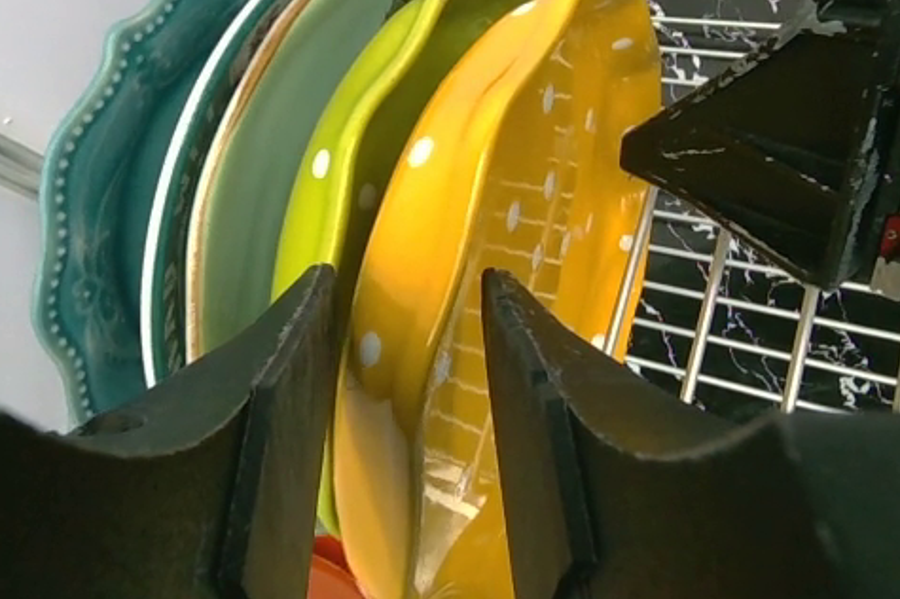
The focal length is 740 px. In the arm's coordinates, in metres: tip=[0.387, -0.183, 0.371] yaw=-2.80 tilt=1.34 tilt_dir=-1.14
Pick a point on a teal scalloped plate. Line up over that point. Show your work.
Teal scalloped plate: pixel (105, 162)
Going straight down, the gripper lands at: (415, 288)
Error right in the image ≈ -0.093 m
Error up in the image ≈ 0.048 m
Image right, in the arm's axes = (cos(yaw), sin(yaw)) = (cos(-2.80), sin(-2.80)) = (-0.942, -0.335)
Image up, in the arm's axes = (-sin(yaw), cos(yaw)) = (0.335, -0.942)
Move = error right × image right + error up × image up = -0.093 × (-0.942, -0.335) + 0.048 × (0.335, -0.942) = (0.104, -0.014) m
New position = tip + move = (0.387, -0.183) + (0.104, -0.014) = (0.491, -0.197) m
Distance to move = √(0.104² + (-0.014)²) = 0.105 m
Already lined up (within 0.02 m)? 0.105 ≥ 0.02, so no
